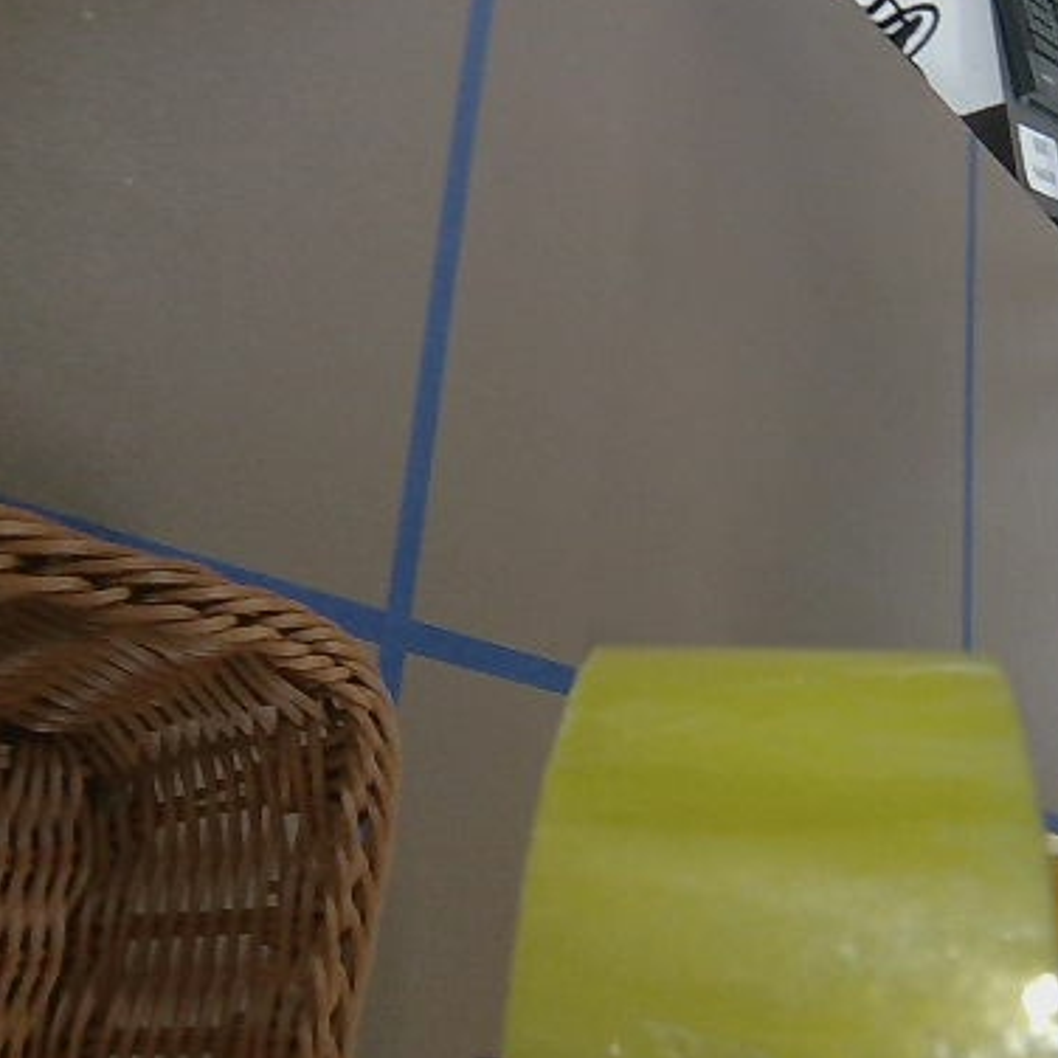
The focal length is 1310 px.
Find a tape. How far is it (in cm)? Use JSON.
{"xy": [792, 865], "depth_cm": 13.9}
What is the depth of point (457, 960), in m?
0.39
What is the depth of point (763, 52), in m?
0.62
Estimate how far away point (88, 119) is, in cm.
33.4
